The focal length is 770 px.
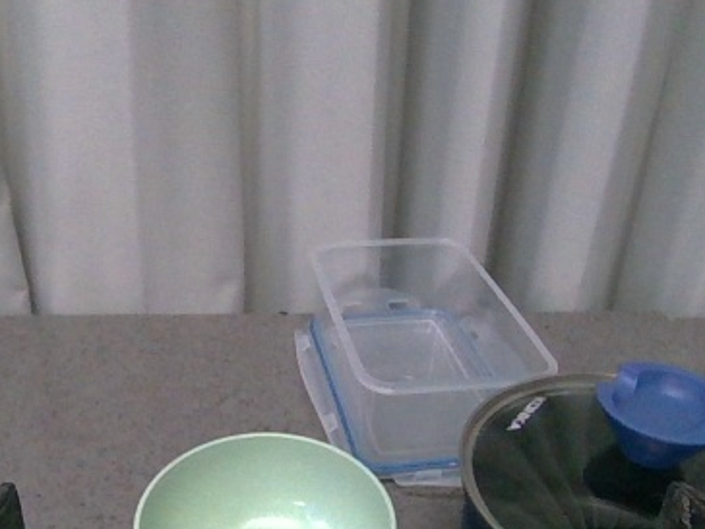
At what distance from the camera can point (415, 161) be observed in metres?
0.679

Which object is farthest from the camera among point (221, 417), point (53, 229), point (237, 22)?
point (53, 229)

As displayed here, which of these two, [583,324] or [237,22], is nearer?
[237,22]

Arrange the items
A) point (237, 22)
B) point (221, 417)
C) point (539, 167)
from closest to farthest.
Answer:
point (221, 417) → point (237, 22) → point (539, 167)

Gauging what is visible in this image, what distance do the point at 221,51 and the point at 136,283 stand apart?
21.3 cm

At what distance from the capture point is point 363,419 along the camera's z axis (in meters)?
0.489

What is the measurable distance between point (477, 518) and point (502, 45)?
38.7 centimetres

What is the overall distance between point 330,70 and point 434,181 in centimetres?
13.6

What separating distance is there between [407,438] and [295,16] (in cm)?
32.4

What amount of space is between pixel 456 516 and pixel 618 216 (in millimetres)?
347

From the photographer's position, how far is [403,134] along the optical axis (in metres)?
0.672

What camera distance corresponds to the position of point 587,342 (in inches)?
27.11

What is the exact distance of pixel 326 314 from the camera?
0.602m

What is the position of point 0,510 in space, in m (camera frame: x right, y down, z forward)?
(-0.042, 0.029, 0.086)

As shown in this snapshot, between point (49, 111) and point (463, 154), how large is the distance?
334 mm

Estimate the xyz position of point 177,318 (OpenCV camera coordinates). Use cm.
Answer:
(-15.6, 4.8, 67.1)

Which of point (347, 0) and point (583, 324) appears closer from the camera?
point (347, 0)

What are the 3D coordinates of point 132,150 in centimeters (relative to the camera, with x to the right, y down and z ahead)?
(-17.4, -9.0, 60.4)

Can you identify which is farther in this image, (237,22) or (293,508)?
(237,22)

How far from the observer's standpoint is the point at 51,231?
635mm

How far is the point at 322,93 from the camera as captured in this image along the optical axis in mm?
617

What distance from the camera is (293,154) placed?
2.102 ft

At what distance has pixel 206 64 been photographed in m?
0.591
